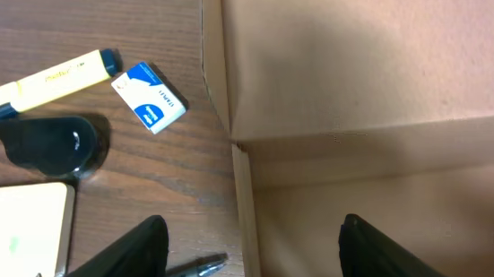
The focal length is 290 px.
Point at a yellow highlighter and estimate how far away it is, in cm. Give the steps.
Position in the image: (24, 93)
Endpoints: (35, 73), (46, 102)
Size in the image = √((46 - 35)² + (102 - 73)²) = 31 px
Real size ≈ 2.5 cm
Distance from the camera = focal length · real size / size in the image = 290 · 2.5 / 31 = 23.4 cm
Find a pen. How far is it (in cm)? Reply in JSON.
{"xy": [186, 275], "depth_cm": 18.4}
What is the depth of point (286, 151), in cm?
13.2
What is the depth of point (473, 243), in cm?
19.2
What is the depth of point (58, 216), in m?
0.190
